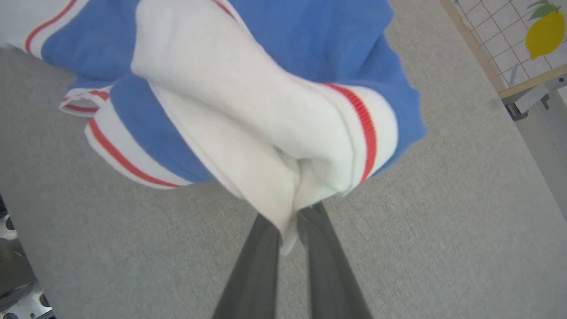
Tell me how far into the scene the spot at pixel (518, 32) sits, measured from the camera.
19.8 inches
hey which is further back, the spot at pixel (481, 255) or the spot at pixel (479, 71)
The spot at pixel (479, 71)
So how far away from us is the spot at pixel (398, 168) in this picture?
7.5 inches
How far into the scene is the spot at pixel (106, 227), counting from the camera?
6.5 inches
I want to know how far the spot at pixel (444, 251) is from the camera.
7.3 inches
